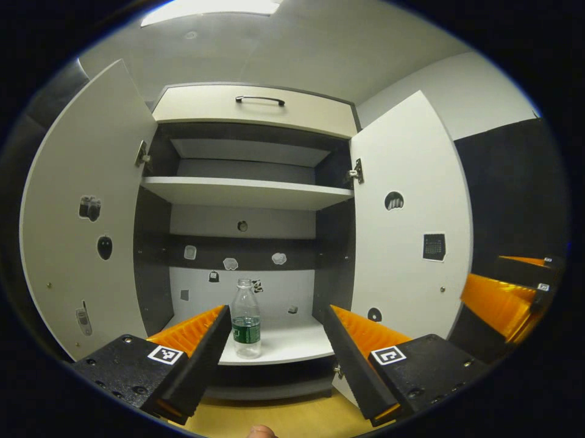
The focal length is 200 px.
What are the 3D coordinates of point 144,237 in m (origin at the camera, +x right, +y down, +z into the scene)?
(-0.324, 0.045, 0.335)

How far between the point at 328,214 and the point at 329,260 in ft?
0.50

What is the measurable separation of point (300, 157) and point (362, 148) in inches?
9.47

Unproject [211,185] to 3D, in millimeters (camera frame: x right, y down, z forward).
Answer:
(-164, -79, 366)

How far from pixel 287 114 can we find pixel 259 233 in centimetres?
40.1

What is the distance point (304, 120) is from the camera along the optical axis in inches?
16.03

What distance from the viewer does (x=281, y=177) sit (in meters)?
0.64

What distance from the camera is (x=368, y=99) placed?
1604 millimetres

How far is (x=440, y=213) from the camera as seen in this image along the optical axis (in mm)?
201

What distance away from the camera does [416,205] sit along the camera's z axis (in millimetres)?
245

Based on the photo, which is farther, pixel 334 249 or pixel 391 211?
pixel 334 249

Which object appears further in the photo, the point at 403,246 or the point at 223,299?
the point at 223,299

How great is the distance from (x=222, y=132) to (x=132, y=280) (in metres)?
0.42

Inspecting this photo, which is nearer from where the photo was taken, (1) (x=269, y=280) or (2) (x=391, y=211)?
(2) (x=391, y=211)

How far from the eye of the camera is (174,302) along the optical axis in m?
0.49

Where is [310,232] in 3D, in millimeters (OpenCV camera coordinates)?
(61, 52, 648)

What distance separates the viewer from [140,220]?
0.32 meters

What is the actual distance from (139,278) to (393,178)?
534 mm

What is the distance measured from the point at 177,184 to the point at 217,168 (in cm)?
26.9

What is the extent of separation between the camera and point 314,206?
57.9 cm

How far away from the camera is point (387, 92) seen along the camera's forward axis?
1358 mm

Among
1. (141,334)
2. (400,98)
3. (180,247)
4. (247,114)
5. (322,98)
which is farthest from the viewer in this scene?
(400,98)

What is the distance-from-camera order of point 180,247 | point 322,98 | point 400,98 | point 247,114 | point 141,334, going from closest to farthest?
1. point 141,334
2. point 247,114
3. point 322,98
4. point 180,247
5. point 400,98
